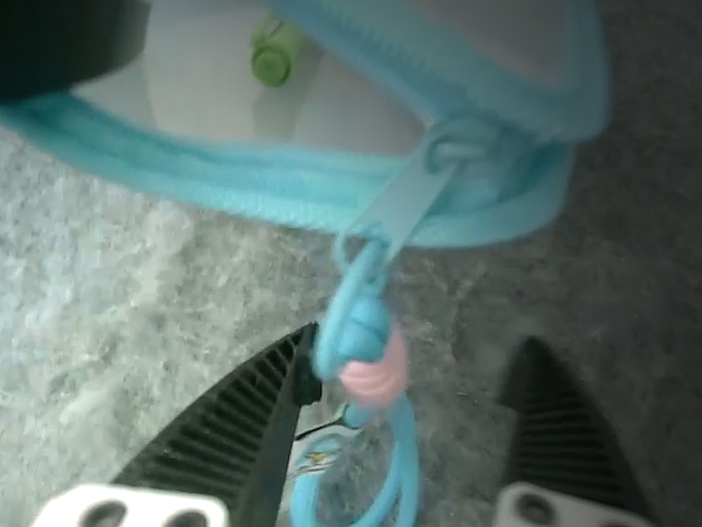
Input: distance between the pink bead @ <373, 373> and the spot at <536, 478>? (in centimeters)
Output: 5.0
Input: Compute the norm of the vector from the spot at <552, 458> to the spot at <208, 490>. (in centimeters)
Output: 5.7
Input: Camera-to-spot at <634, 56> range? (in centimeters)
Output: 21.7
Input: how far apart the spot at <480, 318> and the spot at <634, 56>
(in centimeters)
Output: 13.5
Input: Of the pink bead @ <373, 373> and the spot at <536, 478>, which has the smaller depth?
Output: spot at <536, 478>
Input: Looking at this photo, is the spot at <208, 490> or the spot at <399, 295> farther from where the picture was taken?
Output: spot at <399, 295>
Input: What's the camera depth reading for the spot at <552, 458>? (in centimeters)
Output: 8.5
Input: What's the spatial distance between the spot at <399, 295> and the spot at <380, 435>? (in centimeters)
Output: 5.4
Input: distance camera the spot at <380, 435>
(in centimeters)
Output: 18.6
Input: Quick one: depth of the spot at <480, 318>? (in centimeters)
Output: 19.4
